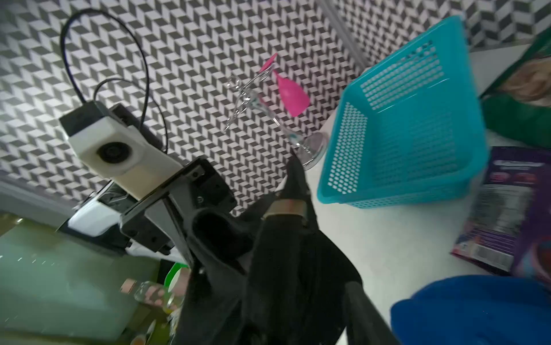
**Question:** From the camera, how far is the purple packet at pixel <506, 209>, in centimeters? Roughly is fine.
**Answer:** Roughly 24 cm.

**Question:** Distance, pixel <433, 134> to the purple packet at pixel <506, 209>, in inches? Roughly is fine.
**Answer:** Around 8 in.

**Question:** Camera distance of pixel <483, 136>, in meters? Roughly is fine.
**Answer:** Approximately 0.24 m.

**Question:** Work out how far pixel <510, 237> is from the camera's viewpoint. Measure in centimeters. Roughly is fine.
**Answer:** It's about 23 cm away.

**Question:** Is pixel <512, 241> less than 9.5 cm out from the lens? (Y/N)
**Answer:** N

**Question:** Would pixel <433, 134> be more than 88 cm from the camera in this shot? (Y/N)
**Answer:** N

